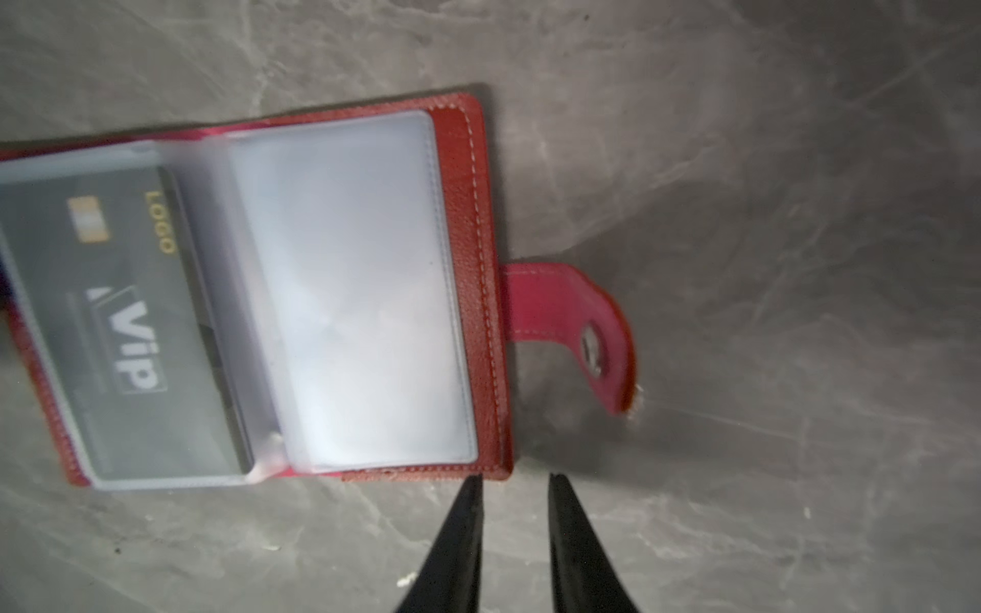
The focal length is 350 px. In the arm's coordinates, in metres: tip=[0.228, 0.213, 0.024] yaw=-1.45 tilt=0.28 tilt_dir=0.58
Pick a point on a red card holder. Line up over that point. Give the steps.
Red card holder: at (519, 301)
Spot straight below the gripper: (514, 457)
Gap right in the picture: about 0.002 m
Gap up in the picture: about 0.047 m
Picture right, in the arm's axes = (cos(yaw), sin(yaw)) = (cos(-1.45), sin(-1.45)) = (0.121, -0.993)
Picture up, in the arm's axes = (-sin(yaw), cos(yaw)) = (0.993, 0.121)
Move = gap right * picture right + gap up * picture up = 0.002 * (0.121, -0.993) + 0.047 * (0.993, 0.121) = (0.047, 0.004) m
Target = tip + move = (0.228, 0.213) + (0.047, 0.004) = (0.275, 0.217) m
Distance to move = sqrt(0.047^2 + 0.004^2) = 0.047 m
Already lined up (within 0.02 m)? 0.047 >= 0.02, so no
